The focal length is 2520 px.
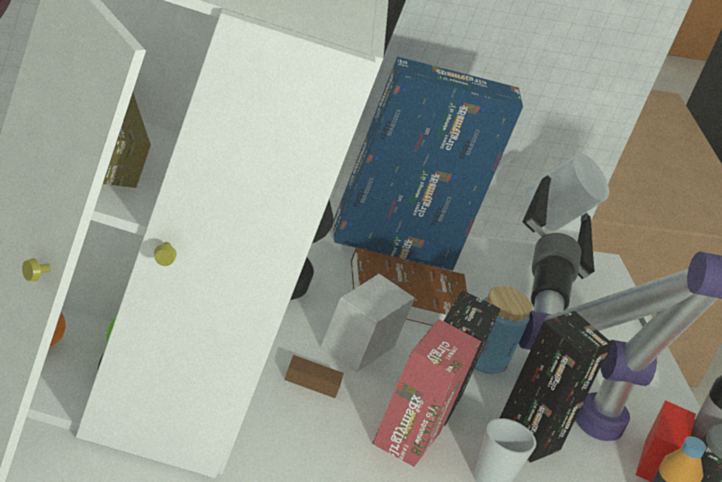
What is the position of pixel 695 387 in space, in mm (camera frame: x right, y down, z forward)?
(695, 304, 5237)

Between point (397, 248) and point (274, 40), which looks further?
point (397, 248)

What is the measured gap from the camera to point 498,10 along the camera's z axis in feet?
12.60

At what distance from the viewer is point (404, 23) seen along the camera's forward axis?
3.81 meters

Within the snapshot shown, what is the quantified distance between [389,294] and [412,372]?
0.24 m

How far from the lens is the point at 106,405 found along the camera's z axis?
3179mm

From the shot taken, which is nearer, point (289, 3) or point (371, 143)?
point (289, 3)

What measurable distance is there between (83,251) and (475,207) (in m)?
0.68

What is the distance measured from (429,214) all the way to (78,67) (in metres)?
1.03

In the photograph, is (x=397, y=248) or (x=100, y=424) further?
(x=397, y=248)

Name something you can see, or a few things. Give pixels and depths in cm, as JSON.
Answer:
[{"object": "block", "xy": [313, 376], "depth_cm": 344.8}]

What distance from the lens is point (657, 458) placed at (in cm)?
352.2

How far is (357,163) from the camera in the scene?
3749 millimetres

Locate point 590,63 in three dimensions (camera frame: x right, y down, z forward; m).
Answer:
(0.360, -0.277, 3.946)

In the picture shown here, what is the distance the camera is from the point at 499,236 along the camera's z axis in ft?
13.51

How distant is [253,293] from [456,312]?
0.45 metres

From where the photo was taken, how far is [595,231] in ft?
16.08

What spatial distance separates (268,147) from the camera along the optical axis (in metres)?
2.96
